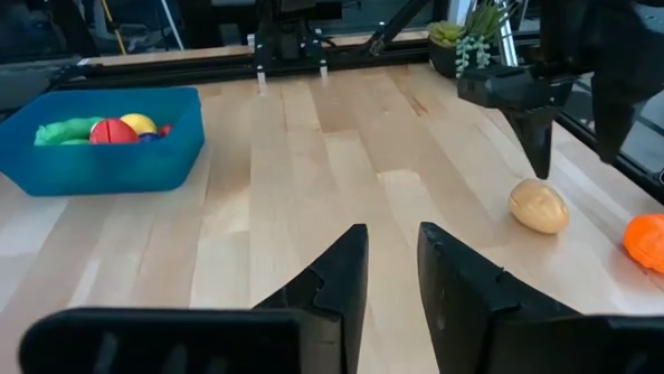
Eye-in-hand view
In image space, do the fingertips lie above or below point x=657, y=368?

above

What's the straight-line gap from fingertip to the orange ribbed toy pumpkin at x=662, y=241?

~30.2 cm

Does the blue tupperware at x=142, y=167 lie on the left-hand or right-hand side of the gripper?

left

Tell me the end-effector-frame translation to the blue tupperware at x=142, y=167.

23.3 cm to the left; 6.1 cm down; 24.9 cm forward

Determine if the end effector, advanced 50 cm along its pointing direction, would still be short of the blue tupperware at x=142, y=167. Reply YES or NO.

NO

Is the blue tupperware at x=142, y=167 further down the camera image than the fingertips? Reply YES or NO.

NO

